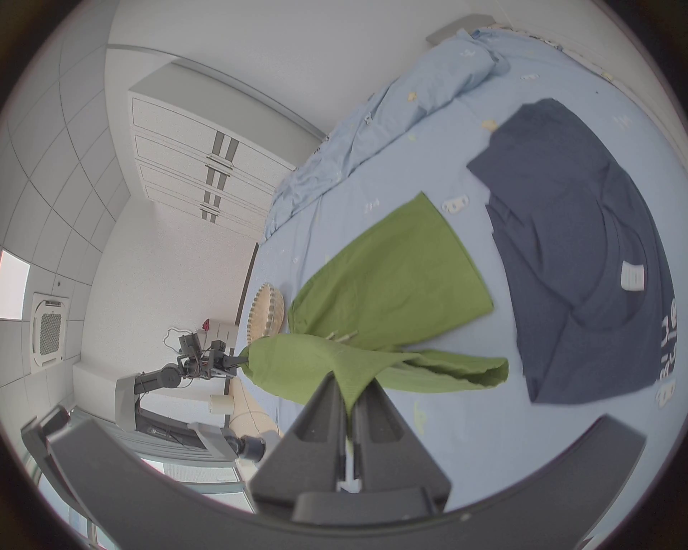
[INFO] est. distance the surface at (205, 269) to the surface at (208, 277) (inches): 5.6
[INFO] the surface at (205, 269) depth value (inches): 98.1
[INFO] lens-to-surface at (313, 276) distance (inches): 21.7
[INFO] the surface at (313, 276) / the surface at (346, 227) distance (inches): 6.9
